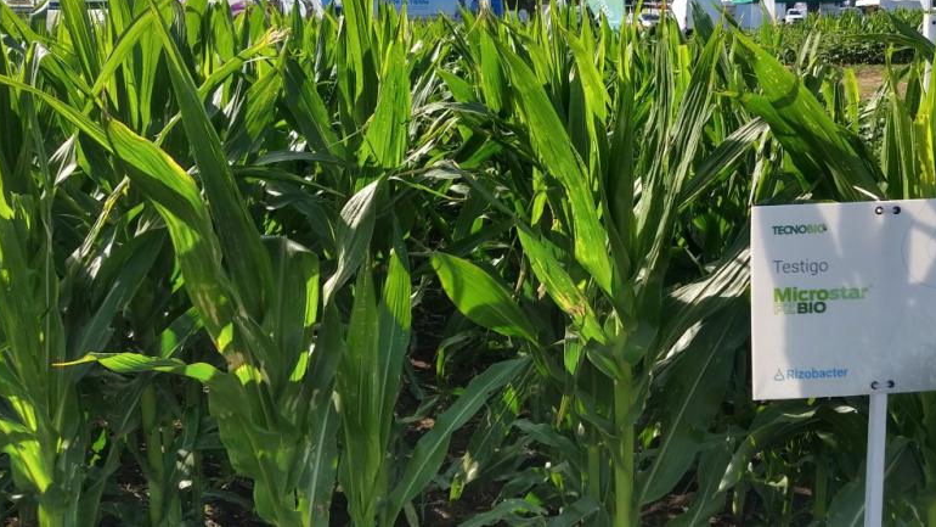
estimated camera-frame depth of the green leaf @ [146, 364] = 2.55 metres
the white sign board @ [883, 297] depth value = 2.61 metres
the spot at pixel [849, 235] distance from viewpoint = 2.60 metres
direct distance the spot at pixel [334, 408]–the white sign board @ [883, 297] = 1.29 metres
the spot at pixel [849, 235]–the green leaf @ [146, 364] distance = 1.62 metres
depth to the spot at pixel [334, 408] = 2.64 metres
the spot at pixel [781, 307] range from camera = 2.60 metres
